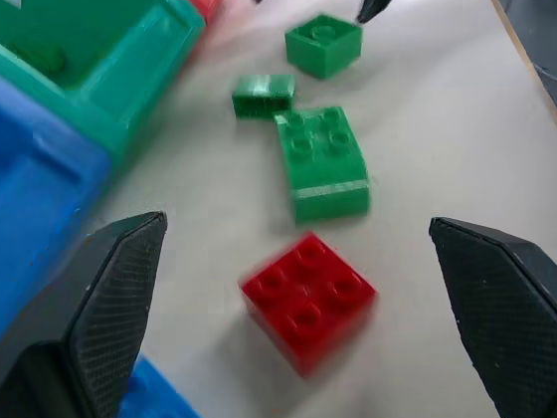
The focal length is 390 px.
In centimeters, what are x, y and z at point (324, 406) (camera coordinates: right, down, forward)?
(1.4, 5.8, 11.5)

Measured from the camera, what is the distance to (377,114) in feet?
0.66

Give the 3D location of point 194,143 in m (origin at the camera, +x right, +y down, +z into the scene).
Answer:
(-0.044, -0.034, 0.202)

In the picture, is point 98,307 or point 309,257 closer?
point 98,307

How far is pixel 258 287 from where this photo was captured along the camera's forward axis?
0.12m

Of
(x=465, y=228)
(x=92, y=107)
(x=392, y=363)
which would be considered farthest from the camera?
(x=92, y=107)

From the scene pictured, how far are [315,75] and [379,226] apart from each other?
11.7cm

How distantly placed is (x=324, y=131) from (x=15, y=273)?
5.06 inches

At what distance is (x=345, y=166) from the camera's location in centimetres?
16.1

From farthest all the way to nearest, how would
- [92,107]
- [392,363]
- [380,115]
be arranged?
[380,115], [92,107], [392,363]

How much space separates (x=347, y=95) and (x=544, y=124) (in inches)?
3.74

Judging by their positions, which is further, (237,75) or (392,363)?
(237,75)

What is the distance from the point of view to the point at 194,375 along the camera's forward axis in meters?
0.12

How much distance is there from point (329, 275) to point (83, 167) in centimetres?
9.9

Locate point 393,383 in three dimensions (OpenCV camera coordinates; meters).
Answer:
(0.034, 0.052, 0.116)

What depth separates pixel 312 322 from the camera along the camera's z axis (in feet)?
0.38

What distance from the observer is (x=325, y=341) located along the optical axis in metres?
0.11

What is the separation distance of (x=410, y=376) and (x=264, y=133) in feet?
0.43

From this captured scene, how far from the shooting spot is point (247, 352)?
129mm

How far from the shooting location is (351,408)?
0.11 metres

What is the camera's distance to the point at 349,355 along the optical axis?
12.4 centimetres

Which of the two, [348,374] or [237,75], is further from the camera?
[237,75]

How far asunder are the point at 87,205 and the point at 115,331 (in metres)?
0.09
